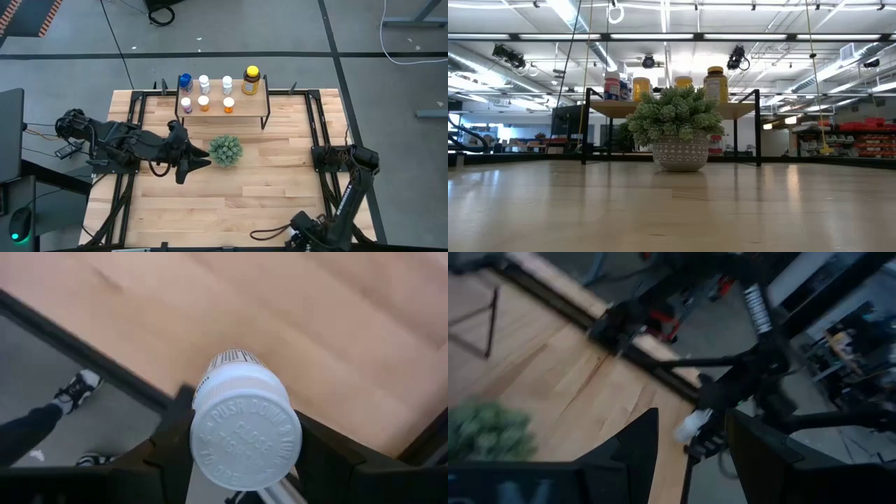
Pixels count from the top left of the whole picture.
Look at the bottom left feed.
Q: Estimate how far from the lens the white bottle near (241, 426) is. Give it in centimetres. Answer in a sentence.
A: From where the picture was taken, the white bottle near (241, 426) is about 8.4 cm away.
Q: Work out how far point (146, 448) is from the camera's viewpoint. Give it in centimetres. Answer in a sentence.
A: From the viewpoint of this photo, point (146, 448) is 6.8 cm away.
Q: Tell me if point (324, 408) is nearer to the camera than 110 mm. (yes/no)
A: no
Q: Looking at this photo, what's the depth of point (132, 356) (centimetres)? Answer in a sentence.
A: The distance from the camera to point (132, 356) is 18.9 cm.
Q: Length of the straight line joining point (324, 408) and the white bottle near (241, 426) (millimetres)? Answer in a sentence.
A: The 3D distance between point (324, 408) and the white bottle near (241, 426) comes to 126 mm.
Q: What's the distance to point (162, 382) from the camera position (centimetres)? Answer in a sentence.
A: From where the picture was taken, point (162, 382) is about 19.1 cm away.
